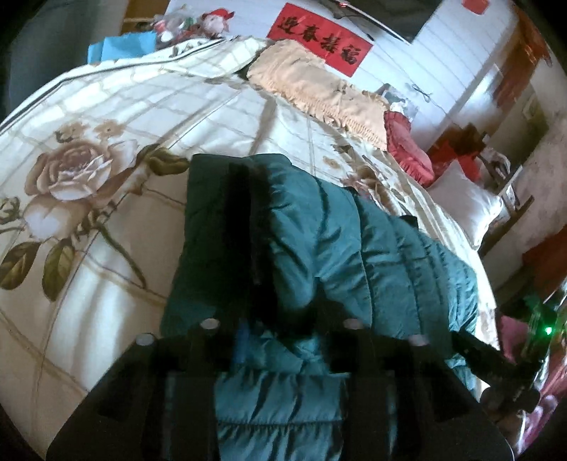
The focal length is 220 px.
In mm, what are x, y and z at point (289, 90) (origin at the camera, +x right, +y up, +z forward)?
(34, 539, 705)

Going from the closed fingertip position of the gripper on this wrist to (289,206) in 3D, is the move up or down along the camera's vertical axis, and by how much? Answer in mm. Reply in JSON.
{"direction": "up", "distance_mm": 49}

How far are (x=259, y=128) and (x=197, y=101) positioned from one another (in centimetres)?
14.1

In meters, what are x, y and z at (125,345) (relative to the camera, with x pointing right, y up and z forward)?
(-0.110, -0.080, 0.109)

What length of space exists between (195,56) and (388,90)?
0.95 metres

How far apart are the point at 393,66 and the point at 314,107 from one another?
59.3 centimetres

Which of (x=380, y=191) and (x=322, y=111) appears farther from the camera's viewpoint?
(x=322, y=111)

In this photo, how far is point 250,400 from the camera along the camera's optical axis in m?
0.10

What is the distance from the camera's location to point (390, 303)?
0.13 meters

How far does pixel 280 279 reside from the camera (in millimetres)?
99

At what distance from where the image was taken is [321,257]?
4.81 inches

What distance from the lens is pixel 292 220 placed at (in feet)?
0.39

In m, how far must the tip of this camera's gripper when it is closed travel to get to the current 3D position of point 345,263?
0.04

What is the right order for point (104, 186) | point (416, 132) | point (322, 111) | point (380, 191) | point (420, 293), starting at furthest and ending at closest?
1. point (416, 132)
2. point (322, 111)
3. point (380, 191)
4. point (104, 186)
5. point (420, 293)

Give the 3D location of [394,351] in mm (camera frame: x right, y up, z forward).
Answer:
(41, -42, 61)

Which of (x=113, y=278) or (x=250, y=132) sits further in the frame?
(x=250, y=132)

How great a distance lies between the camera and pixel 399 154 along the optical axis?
81.0 centimetres

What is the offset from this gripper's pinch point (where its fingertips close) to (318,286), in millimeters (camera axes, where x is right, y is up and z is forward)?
(20, 7, -22)

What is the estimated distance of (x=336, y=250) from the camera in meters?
0.13

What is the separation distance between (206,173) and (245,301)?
119 millimetres

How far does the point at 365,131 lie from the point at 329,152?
48.7 cm

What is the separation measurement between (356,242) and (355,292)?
3.8 centimetres

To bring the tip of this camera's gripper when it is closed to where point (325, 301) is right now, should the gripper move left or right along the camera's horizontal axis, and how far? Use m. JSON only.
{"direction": "right", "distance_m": 0.021}

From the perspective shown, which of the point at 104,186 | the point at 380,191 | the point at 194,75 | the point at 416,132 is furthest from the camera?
the point at 416,132

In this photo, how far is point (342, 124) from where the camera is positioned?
2.508 ft

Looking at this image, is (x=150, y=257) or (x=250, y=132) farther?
(x=250, y=132)

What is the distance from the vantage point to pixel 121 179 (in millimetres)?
185
